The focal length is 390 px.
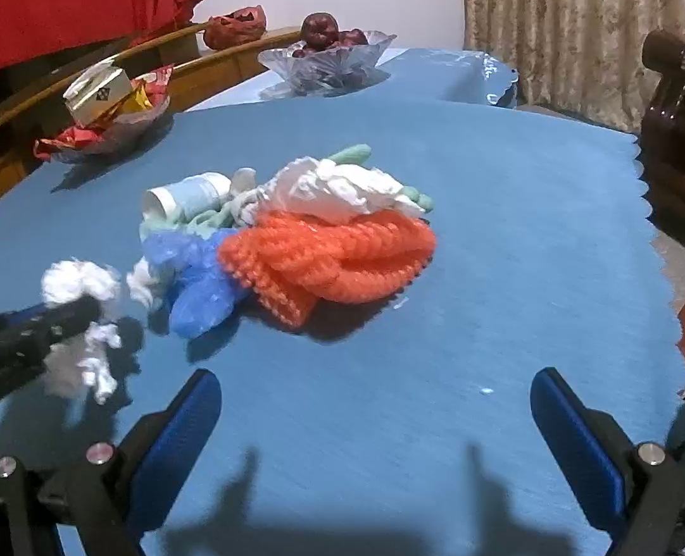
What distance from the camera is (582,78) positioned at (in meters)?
1.597

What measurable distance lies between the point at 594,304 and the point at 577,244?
2.50 inches

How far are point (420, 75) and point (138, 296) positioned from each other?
685 mm

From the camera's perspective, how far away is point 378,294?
21.8 cm

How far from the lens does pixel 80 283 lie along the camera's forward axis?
18.6 centimetres

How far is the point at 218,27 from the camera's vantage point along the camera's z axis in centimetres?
118.8

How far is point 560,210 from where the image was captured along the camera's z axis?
0.286m

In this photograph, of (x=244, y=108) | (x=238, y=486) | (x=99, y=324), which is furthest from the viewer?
(x=244, y=108)

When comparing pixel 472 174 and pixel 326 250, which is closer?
pixel 326 250

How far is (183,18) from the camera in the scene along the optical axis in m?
1.078

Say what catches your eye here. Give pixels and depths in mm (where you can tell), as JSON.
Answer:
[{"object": "glass fruit bowl", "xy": [331, 56]}, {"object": "orange net", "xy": [337, 259]}, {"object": "snack dish", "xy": [109, 119], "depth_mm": 567}]

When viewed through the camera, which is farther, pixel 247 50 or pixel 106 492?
pixel 247 50

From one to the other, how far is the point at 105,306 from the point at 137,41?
1.284 meters

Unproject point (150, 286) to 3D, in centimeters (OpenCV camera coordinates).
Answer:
(-12.0, 0.6, 22.2)

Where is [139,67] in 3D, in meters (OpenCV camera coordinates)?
(-0.724, -0.716, 1.074)

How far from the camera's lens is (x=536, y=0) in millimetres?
1543

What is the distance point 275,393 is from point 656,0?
7.076ft

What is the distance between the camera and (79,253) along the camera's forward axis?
0.369 meters
